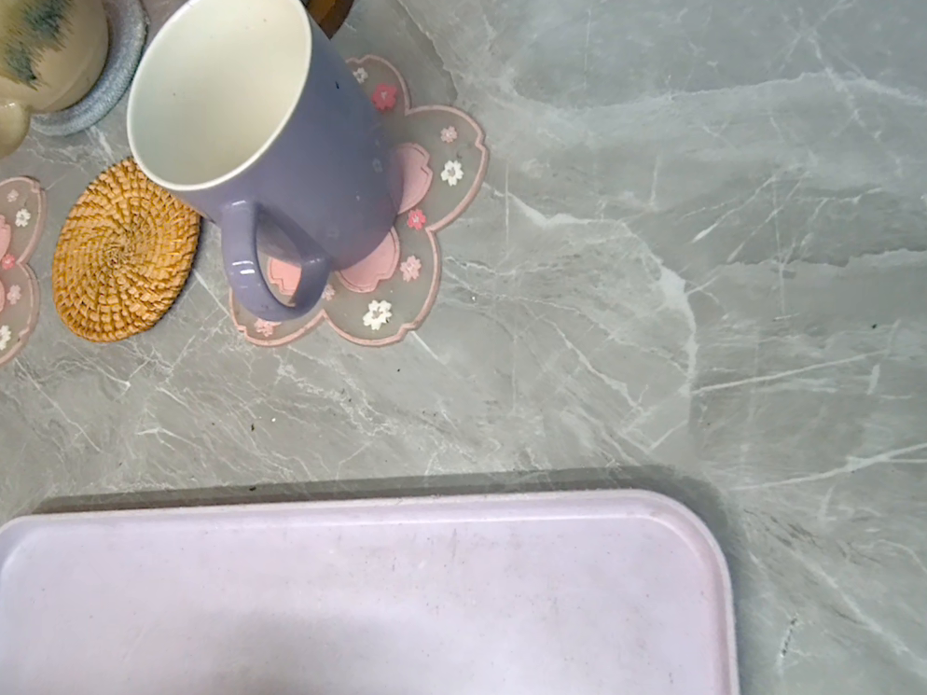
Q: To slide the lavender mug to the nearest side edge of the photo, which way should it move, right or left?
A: Left
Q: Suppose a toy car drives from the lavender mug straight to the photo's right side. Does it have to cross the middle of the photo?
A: Yes
